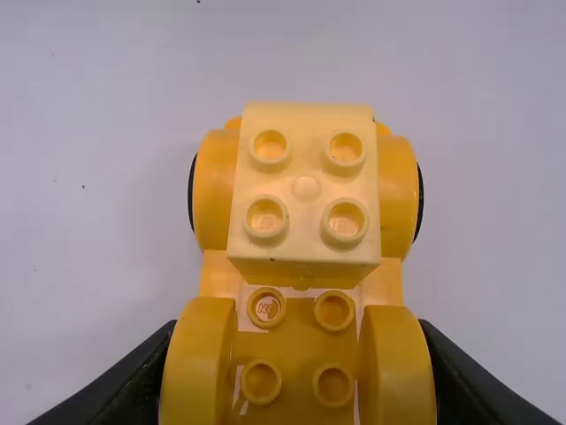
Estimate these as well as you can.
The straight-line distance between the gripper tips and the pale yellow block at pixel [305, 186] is 0.05 m.
